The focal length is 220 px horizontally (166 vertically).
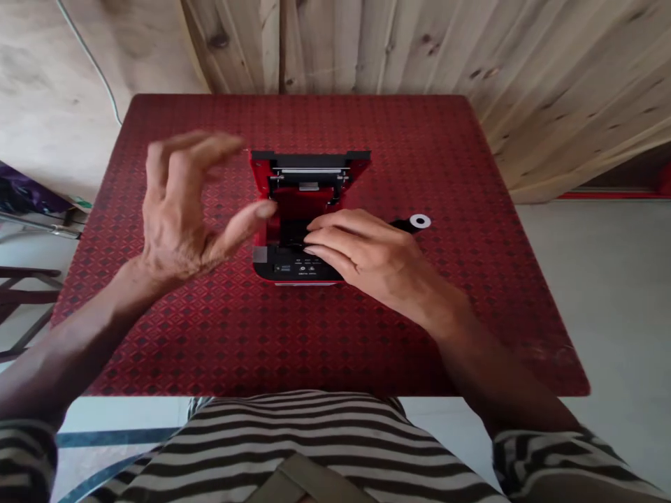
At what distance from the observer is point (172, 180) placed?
0.12m

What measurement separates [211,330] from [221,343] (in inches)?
1.03

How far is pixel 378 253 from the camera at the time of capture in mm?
176

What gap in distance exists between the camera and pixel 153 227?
0.427ft

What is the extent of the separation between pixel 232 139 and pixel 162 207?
74mm

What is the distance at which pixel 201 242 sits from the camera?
146mm

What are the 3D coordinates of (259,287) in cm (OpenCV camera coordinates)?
(-11.2, 7.0, 31.4)

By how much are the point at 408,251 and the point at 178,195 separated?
0.555 feet

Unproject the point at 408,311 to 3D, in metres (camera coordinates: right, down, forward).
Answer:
(0.057, 0.065, 0.205)

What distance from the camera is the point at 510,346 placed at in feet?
1.25

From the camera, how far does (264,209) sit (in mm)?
148

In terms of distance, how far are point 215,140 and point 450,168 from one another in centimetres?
45.5

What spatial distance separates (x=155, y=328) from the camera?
263mm

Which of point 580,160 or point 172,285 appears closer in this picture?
point 172,285

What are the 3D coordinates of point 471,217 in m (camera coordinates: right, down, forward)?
(0.220, -0.076, 0.442)

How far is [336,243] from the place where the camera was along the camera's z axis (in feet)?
0.61

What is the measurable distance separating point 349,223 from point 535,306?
0.38m

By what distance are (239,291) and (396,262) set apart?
9.11 inches

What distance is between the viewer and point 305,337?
1.013 feet
